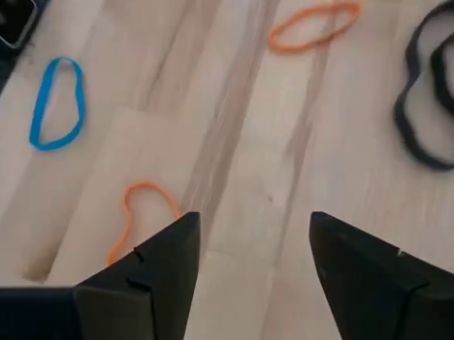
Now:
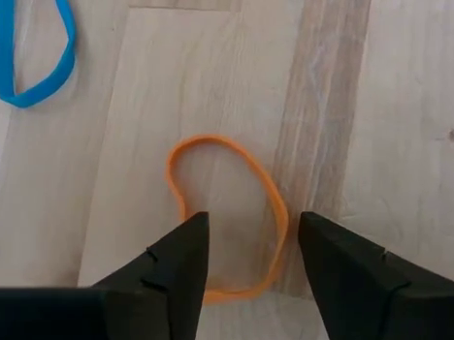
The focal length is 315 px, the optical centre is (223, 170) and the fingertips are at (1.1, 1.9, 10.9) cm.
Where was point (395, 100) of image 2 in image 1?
[246, 177]
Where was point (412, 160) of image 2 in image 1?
[250, 210]
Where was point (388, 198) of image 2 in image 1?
[236, 231]
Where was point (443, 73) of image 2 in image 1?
[270, 167]
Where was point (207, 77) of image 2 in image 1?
[155, 150]
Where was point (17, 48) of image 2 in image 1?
[45, 117]
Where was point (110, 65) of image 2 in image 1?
[100, 136]
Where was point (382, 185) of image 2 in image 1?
[234, 223]
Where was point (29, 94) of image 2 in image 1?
[48, 144]
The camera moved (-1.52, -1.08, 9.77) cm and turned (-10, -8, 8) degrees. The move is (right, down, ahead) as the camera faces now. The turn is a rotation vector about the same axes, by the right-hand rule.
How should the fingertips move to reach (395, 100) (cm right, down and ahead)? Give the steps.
In image 1: (246, 177)
Lens distortion: small
Corrected for the turn = (246, 177) rotated by (10, 8, -8) degrees = (288, 115)
Parallax in x = 288 - 395 = -107 px
Pixels from centre = 288 - 223 = 65 px
Depth = (focal length · move right - pixels from centre · move ahead) / parallax = (315 · (-1.52) - 65 · 9.77) / (-107) = (-478.8 - 635.05) / (-107) = -1113.85 / (-107) = 10.4 cm
Right of the camera = (x - centre x) · depth / focal length = (395 - 223) · 10.4 / 315 = 5.7 cm
Down from the camera = (y - centre y) · depth / focal length = (100 - 170) · 10.4 / 315 = -2.3 cm
From the fingertips = (right, down, depth) - fingertips = (5.7, -2.3, 10.4) - (1.1, 1.9, 10.9) = (4.6, -4.2, -0.5) cm
Between the fingers? no
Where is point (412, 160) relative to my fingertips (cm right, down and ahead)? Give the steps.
In image 1: (250, 210)
Lens distortion: small
Corrected for the turn = (250, 210) rotated by (10, 8, -8) degrees = (296, 148)
Parallax in x = 296 - 412 = -116 px
Pixels from centre = 296 - 223 = 73 px
Depth = (focal length · move right - pixels from centre · move ahead) / parallax = (315 · (-1.52) - 73 · 9.77) / (-116) = (-478.8 - 713.21) / (-116) = -1192.01 / (-116) = 10.3 cm
Right of the camera = (x - centre x) · depth / focal length = (412 - 223) · 10.3 / 315 = 6.2 cm
Down from the camera = (y - centre y) · depth / focal length = (160 - 170) · 10.3 / 315 = -0.3 cm
From the fingertips = (right, down, depth) - fingertips = (6.2, -0.3, 10.3) - (1.1, 1.9, 10.9) = (5.1, -2.2, -0.6) cm
Between the fingers? no
